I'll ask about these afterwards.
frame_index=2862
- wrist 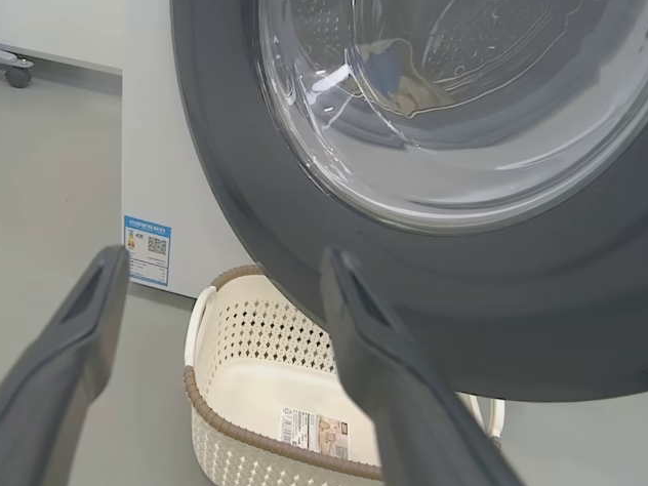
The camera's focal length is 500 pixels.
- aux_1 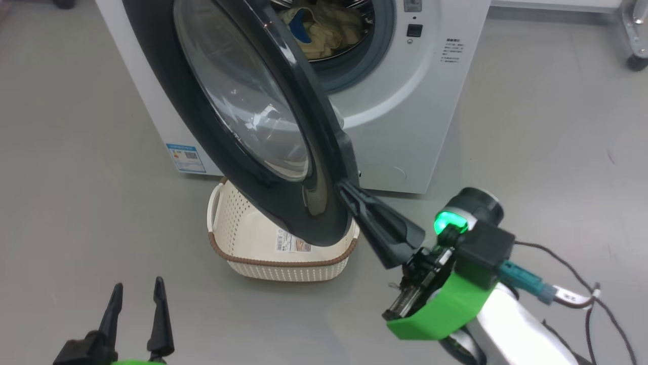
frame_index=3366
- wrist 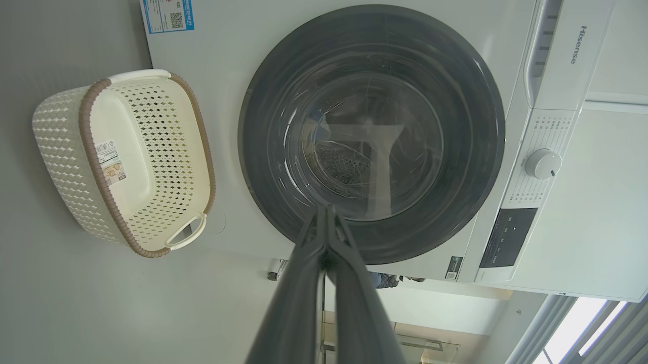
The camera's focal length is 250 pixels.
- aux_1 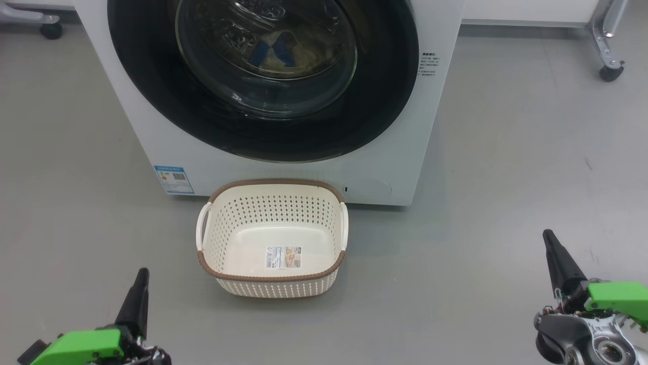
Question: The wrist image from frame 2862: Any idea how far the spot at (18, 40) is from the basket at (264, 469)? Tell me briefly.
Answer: Somewhere around 45 in.

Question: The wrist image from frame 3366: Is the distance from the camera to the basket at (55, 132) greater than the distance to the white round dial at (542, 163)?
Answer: Nope.

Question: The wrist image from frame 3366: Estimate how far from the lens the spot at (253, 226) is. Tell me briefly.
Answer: About 23 in.

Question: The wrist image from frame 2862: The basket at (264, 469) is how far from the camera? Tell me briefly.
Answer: Approximately 18 in.

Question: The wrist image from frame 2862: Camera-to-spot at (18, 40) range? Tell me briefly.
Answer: Estimated at 41 in.

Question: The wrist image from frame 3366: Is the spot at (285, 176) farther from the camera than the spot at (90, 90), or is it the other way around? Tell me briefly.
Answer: Probably the spot at (285, 176).

